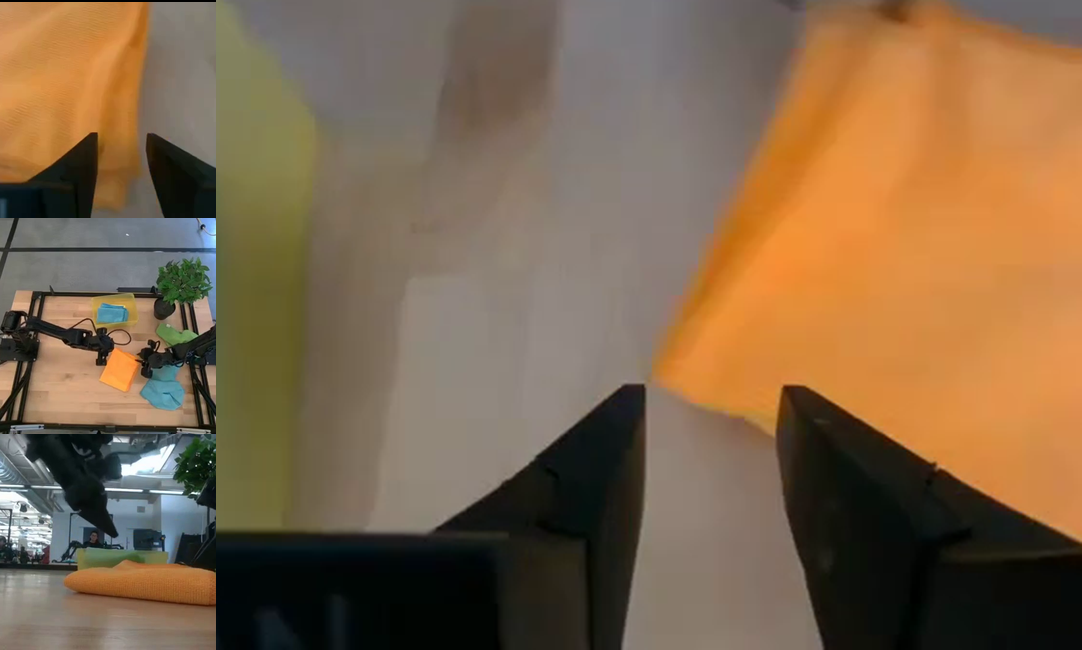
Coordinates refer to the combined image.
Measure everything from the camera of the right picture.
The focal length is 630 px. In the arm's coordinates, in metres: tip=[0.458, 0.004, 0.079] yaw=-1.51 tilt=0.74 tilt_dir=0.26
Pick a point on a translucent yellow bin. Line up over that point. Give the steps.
Translucent yellow bin: at (219, 170)
Where the gripper would land: (743, 472)
Gap right in the image ≈ -0.163 m
Gap up in the image ≈ 0.095 m
Image right, in the arm's axes = (cos(yaw), sin(yaw)) = (cos(-1.51), sin(-1.51)) = (0.061, -0.998)
Image up, in the arm's axes = (-sin(yaw), cos(yaw)) = (0.998, 0.061)
Move = gap right × image right + gap up × image up = -0.163 × (0.061, -0.998) + 0.095 × (0.998, 0.061) = (0.085, 0.168) m
New position = tip + move = (0.458, 0.004) + (0.085, 0.168) = (0.543, 0.172) m
Length of the move = √(0.085² + 0.168²) = 0.188 m
Already lined up (within 0.02 m)? 0.188 ≥ 0.02, so no
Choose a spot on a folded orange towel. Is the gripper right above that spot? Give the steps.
Folded orange towel: at (978, 263)
Where the gripper would land: (743, 472)
Gap right in the image ≈ 0.075 m
Gap up in the image ≈ 0.060 m
Image right, in the arm's axes = (cos(yaw), sin(yaw)) = (cos(-1.51), sin(-1.51)) = (0.061, -0.998)
Image up, in the arm's axes = (-sin(yaw), cos(yaw)) = (0.998, 0.061)
Move = gap right × image right + gap up × image up = 0.075 × (0.061, -0.998) + 0.060 × (0.998, 0.061) = (0.064, -0.071) m
New position = tip + move = (0.458, 0.004) + (0.064, -0.071) = (0.522, -0.067) m
Length of the move = √(0.064² + (-0.071)²) = 0.096 m
Lined up (within 0.02 m)? 0.096 ≥ 0.02, so no
